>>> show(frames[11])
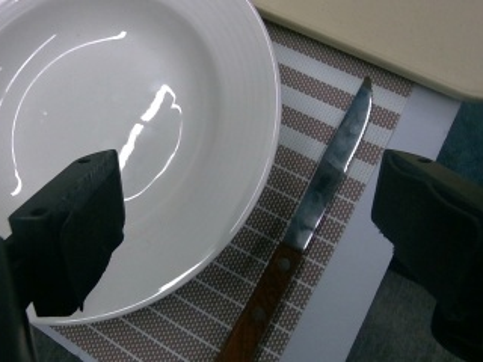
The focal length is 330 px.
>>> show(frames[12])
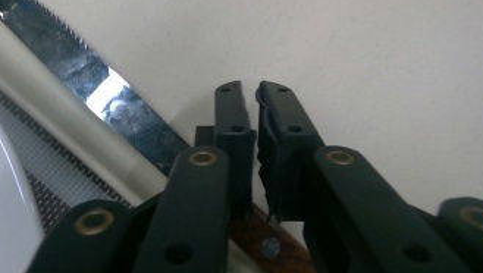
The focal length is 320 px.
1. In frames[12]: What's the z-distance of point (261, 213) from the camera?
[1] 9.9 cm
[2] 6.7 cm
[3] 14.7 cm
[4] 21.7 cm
1
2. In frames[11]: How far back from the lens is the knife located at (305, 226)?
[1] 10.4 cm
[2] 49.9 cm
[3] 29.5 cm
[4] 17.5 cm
4
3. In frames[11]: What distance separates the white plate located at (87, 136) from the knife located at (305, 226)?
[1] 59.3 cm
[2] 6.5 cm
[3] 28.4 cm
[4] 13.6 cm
4
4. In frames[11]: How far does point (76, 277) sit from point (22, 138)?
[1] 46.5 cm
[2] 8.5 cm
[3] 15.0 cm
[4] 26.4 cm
3
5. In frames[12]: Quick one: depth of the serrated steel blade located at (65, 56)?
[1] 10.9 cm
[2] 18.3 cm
1
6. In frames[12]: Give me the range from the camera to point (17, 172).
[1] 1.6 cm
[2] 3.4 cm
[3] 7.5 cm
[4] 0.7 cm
3
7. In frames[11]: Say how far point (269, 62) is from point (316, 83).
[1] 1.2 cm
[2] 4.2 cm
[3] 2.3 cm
2
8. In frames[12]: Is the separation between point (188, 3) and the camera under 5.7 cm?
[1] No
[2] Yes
1
